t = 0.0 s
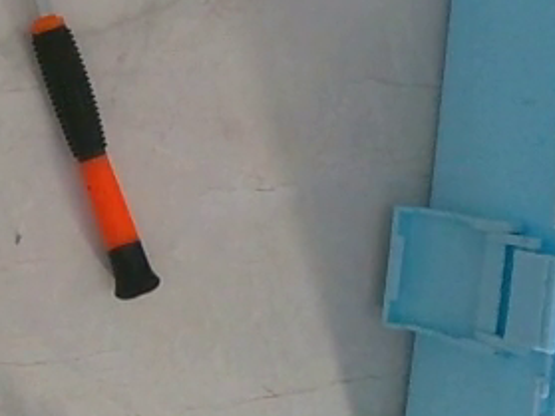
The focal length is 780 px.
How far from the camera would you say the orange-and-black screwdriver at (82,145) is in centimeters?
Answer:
24.2
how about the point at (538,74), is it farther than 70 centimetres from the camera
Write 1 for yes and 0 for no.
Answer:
0
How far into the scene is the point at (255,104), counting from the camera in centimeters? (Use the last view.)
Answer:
28.6
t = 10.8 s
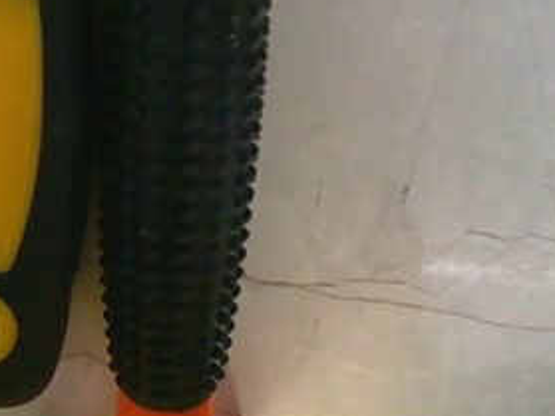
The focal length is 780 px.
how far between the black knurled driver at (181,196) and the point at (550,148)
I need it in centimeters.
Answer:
3.5
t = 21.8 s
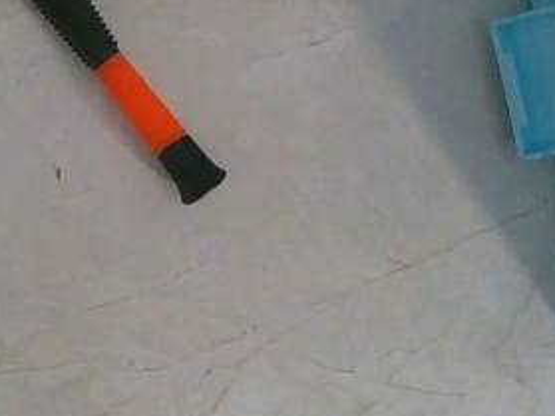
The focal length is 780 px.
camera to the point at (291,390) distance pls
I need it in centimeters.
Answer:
25.8
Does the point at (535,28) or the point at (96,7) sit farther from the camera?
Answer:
point at (535,28)
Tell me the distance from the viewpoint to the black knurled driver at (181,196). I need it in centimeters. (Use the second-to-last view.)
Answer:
6.2
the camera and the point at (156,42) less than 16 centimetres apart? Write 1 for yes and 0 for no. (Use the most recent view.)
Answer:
0
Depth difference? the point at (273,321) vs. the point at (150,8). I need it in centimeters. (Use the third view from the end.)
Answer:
4.4
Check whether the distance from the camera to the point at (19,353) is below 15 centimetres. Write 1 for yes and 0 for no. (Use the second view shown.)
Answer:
1
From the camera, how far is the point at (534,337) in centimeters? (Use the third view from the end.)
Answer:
27.9
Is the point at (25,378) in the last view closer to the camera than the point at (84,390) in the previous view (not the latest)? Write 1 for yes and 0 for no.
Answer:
0
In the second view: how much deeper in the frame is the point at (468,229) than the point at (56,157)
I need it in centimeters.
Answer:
2.1
